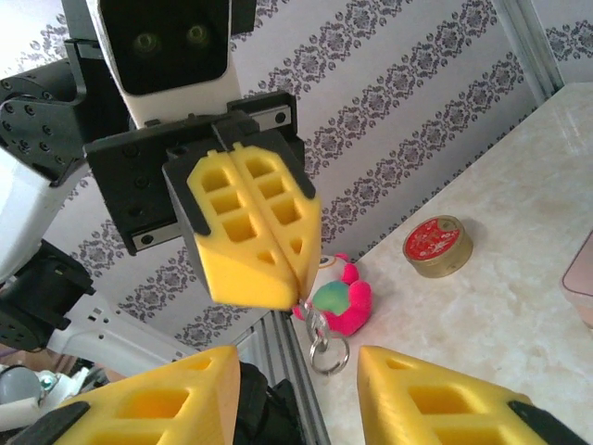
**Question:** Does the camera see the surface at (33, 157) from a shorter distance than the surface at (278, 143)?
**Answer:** No

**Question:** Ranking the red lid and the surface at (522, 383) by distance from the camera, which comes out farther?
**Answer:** The more distant is the red lid.

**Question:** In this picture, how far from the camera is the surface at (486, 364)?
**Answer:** 40.9 centimeters from the camera.

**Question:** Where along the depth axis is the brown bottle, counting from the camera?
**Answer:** I don't see the brown bottle anywhere in the frame.

